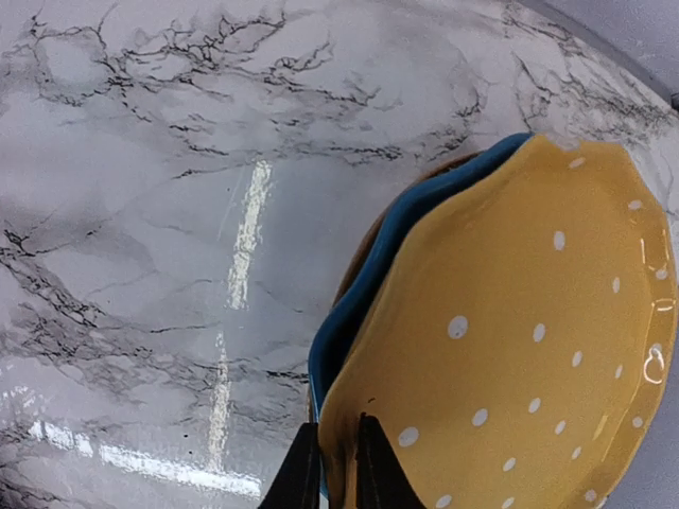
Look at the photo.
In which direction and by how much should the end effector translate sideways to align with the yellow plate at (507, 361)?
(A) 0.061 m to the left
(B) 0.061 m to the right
B
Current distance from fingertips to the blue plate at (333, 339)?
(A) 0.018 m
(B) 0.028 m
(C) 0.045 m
B
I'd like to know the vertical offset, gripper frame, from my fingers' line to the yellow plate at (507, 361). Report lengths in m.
0.003 m up
